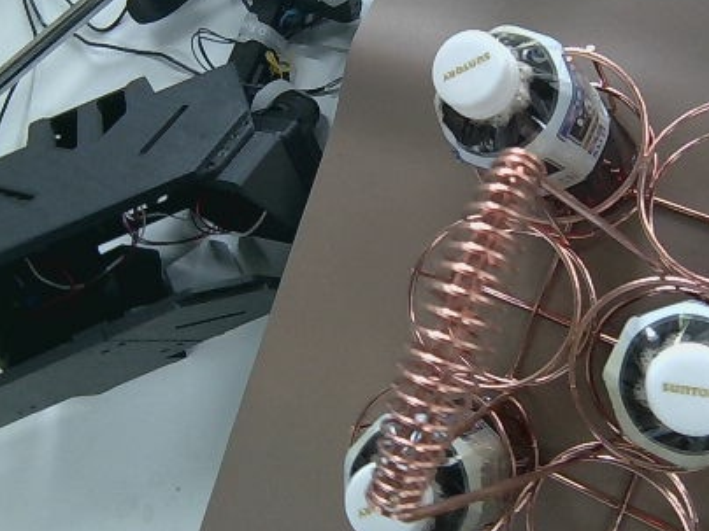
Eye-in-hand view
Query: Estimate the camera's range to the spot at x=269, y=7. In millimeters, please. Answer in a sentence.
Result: That's 675 mm.
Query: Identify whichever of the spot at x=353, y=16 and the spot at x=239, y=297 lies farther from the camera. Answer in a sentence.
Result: The spot at x=353, y=16 is more distant.
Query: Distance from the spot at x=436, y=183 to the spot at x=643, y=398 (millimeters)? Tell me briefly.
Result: Around 270 mm.
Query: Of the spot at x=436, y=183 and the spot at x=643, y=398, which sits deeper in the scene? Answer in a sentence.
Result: The spot at x=436, y=183 is the more distant one.
